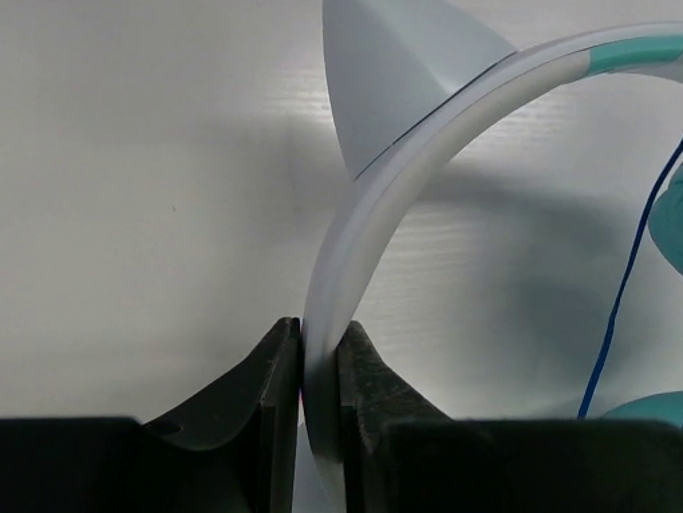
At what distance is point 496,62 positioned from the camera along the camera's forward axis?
0.387ft

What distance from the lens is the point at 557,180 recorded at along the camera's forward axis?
218mm

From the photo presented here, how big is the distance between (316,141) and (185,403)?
135 millimetres

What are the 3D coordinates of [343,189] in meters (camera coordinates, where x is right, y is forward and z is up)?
(0.001, 0.205, 0.026)

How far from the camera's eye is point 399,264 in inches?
8.23

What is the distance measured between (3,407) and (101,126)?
109mm

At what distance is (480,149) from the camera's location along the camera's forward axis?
0.213m

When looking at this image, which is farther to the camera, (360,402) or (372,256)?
(372,256)

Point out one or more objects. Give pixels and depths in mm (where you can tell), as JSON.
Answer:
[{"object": "thin blue cable", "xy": [623, 284]}, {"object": "pale headband", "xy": [370, 198], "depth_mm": 117}]

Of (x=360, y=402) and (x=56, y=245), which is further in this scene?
(x=56, y=245)

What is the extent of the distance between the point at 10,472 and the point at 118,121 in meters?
0.182

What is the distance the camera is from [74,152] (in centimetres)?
18.9

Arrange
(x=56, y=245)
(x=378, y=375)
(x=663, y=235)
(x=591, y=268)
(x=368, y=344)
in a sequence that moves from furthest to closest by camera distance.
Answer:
(x=591, y=268) > (x=56, y=245) > (x=663, y=235) > (x=368, y=344) > (x=378, y=375)

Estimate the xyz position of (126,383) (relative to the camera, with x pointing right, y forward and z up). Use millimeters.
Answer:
(-81, 195, -48)

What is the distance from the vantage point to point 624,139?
22.2 centimetres

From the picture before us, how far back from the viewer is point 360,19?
0.123 meters

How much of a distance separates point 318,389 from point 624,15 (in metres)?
0.206

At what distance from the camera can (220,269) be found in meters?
0.199
